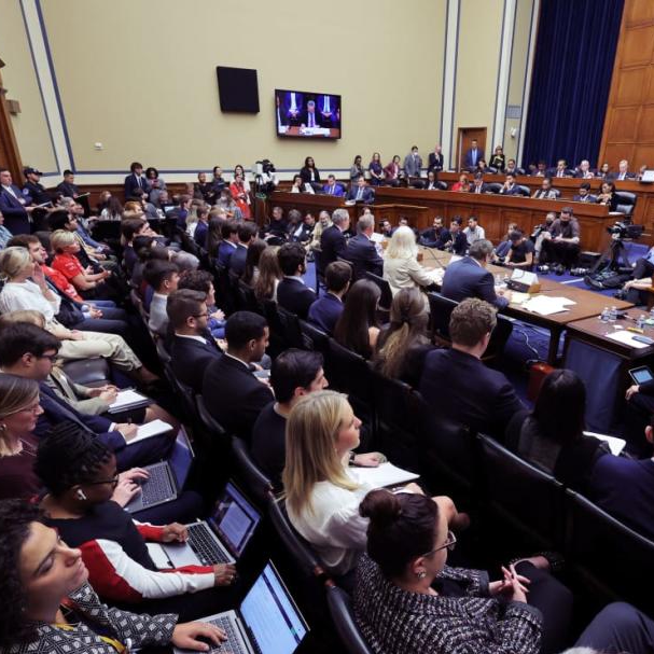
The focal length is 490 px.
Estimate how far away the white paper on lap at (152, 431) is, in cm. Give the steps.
Endpoints: (126, 441), (173, 426)
Actual span: about 23.8 cm
Span in the image = sqrt((173 - 126)^2 + (441 - 426)^2) = 49 px
Distance = focal length * actual span / span in the image = 490 * 23.8 / 49 = 238.0 cm
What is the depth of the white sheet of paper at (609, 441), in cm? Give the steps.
Endpoints: (583, 433), (624, 447)
Actual span: about 20.9 cm
Span in the image = sqrt((624 - 583)^2 + (447 - 433)^2) = 43 px
Distance = focal length * actual span / span in the image = 490 * 20.9 / 43 = 238.2 cm
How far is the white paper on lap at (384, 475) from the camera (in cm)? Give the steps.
Endpoints: (358, 482), (418, 474)
Actual span: about 22.2 cm
Span in the image = sqrt((418 - 358)^2 + (482 - 474)^2) = 61 px
Distance = focal length * actual span / span in the image = 490 * 22.2 / 61 = 178.3 cm
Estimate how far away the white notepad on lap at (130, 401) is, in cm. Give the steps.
Endpoints: (107, 410), (147, 397)
Actual span: about 23.5 cm
Span in the image = sqrt((147 - 107)^2 + (410 - 397)^2) = 42 px
Distance = focal length * actual span / span in the image = 490 * 23.5 / 42 = 274.2 cm
